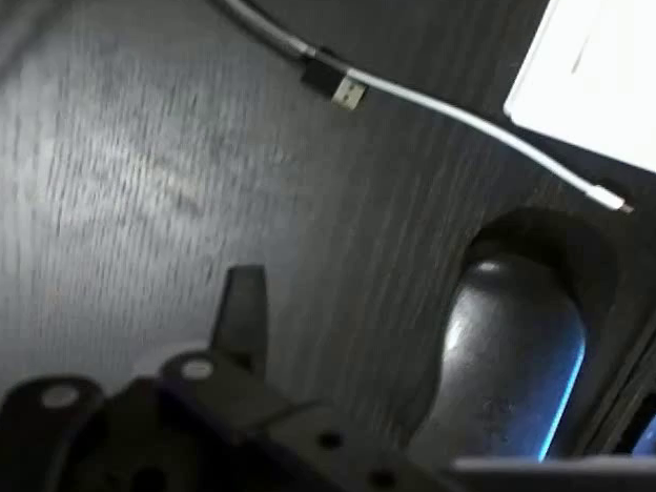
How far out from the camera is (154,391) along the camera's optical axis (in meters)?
0.114

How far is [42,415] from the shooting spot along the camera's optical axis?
0.337 feet

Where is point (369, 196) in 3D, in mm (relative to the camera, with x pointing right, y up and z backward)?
(22, 26, -399)

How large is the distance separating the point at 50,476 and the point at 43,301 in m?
0.386

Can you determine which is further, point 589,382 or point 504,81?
point 589,382

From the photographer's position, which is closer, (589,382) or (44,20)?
(44,20)

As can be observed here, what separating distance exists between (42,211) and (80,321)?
0.070 m

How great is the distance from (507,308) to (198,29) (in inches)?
8.29

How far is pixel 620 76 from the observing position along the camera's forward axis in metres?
0.348

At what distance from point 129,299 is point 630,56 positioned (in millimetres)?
294

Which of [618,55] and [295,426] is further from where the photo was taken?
[618,55]

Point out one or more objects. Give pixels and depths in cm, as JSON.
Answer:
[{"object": "dark computer mouse", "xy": [504, 347], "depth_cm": 40.5}]

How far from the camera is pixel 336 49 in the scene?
0.369 metres

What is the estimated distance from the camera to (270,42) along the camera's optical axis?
37.2cm

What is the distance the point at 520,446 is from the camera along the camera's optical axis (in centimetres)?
42.6

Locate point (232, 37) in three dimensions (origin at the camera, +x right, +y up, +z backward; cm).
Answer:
(-4.6, 10.2, -37.3)

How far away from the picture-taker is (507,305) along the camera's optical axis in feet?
1.316

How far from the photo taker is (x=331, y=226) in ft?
1.342
